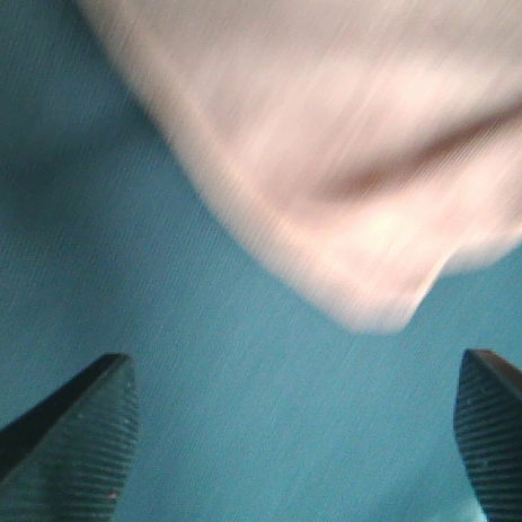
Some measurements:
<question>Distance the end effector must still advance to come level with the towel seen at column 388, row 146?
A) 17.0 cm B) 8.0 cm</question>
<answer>A</answer>
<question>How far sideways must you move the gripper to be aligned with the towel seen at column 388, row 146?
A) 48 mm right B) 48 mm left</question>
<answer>A</answer>
